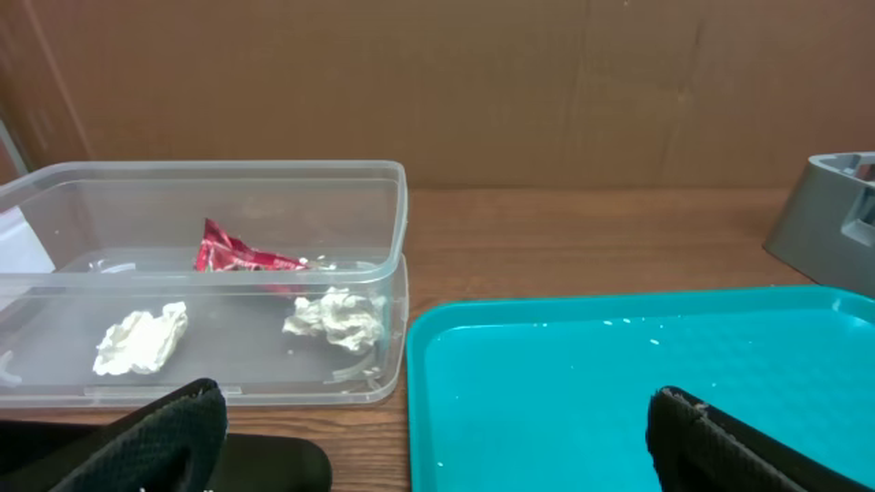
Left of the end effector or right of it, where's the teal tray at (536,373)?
Right
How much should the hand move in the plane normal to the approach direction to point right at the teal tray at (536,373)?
Right by 2.8 inches, down by 6.0 inches
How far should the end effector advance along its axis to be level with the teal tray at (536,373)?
7.0 inches
